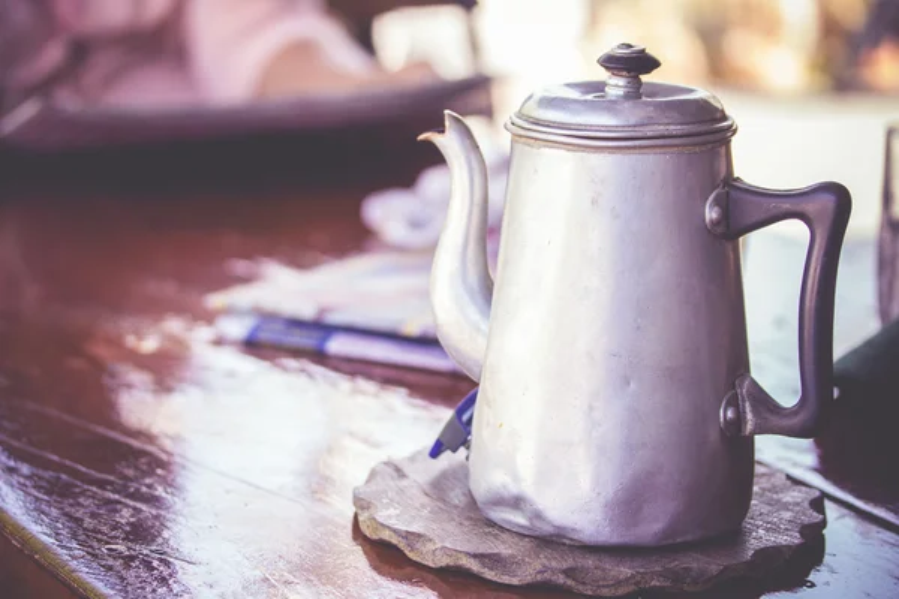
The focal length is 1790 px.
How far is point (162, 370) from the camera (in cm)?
108.9
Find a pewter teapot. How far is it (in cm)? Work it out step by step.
Position in the image: (621, 313)
Opposite edges: (616, 48), (630, 542)
Size in pixels = √((630 - 616)² + (542 - 48)²) = 494 px
Physical size ≈ 21.2 cm
Distance = focal length × physical size / size in pixels = 1790 × 21.2 / 494 = 76.8 cm
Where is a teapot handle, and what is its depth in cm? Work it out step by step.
Position in the image: (814, 298)
Opposite edges: (790, 190), (790, 436)
Size in pixels = 436 - 190 = 246 px
Physical size ≈ 10.4 cm
Distance = focal length × physical size / size in pixels = 1790 × 10.4 / 246 = 75.7 cm
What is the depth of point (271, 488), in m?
0.889
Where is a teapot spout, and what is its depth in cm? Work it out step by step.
Position in the image: (463, 252)
Opposite edges: (460, 117), (472, 378)
Size in pixels = √((472 - 460)² + (378 - 117)²) = 261 px
Physical size ≈ 12.1 cm
Distance = focal length × physical size / size in pixels = 1790 × 12.1 / 261 = 83.0 cm
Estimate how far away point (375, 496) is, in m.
0.839
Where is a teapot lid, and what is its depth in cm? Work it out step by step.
Position in the image: (622, 104)
Opposite edges: (511, 119), (721, 107)
Size in pixels = √((721 - 511)² + (119 - 107)²) = 210 px
Physical size ≈ 8.9 cm
Distance = focal length × physical size / size in pixels = 1790 × 8.9 / 210 = 75.9 cm
